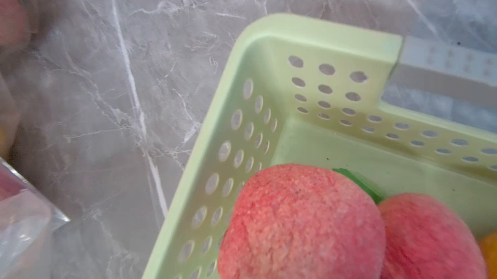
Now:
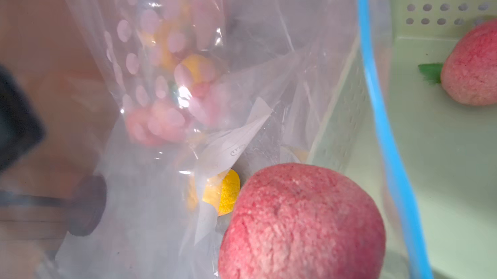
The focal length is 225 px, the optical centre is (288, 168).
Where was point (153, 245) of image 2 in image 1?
out of view
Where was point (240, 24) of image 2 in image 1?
[52, 33]
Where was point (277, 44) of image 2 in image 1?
[111, 86]
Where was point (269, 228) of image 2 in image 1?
moved
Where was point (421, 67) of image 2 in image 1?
hidden
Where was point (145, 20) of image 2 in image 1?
out of view
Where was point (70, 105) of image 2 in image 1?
out of view
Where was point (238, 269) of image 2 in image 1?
moved
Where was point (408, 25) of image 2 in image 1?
[301, 113]
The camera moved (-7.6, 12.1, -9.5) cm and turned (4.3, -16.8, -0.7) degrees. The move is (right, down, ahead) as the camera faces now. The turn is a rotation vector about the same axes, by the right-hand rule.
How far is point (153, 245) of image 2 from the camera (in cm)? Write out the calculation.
Match in image 1: out of view, so can't triangulate
Depth by eye ≈ 36.0 cm
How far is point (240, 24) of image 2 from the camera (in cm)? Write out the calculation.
Match in image 1: (52, 33)
Lens distortion: small, but non-square pixels can throw off triangulation
Depth by eye ≈ 38.6 cm
